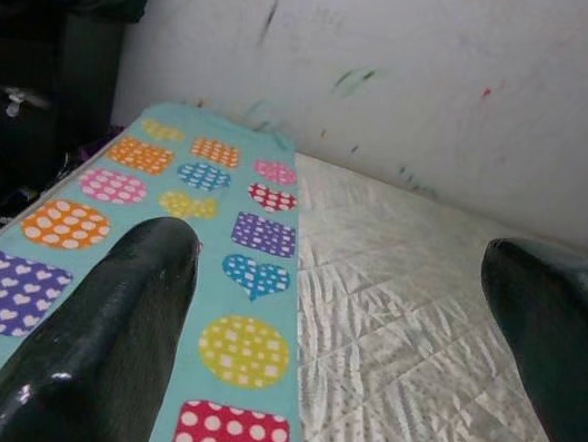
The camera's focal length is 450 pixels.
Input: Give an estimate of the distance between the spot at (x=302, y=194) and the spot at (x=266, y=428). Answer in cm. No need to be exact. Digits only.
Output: 71
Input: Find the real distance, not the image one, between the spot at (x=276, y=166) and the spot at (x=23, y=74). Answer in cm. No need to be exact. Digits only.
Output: 62
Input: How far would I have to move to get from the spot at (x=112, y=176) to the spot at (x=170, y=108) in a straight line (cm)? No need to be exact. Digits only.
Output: 46
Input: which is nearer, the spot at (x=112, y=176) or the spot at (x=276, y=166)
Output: spot at (x=112, y=176)
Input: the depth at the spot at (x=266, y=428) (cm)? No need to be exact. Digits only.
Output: 55
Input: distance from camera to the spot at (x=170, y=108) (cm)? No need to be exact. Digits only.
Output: 132
